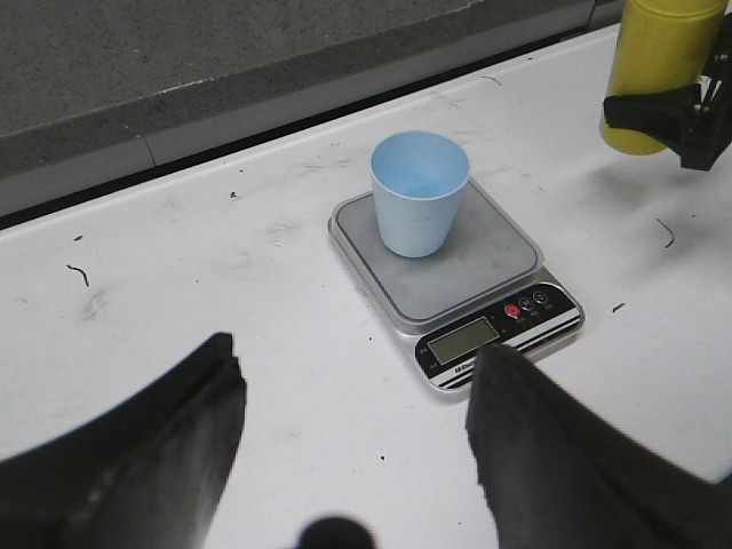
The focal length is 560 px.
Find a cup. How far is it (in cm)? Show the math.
Location: (420, 168)
Endpoints: (420, 130), (420, 256)
Span in pixels = 256 − 130 = 126 px
Actual span ≈ 10.0 cm
Distance from the camera = focal length × actual span ÷ span in pixels = 560 × 10.0 ÷ 126 = 44.4 cm
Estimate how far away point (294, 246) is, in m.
0.520
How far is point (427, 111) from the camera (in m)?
0.652
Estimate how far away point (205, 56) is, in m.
0.551
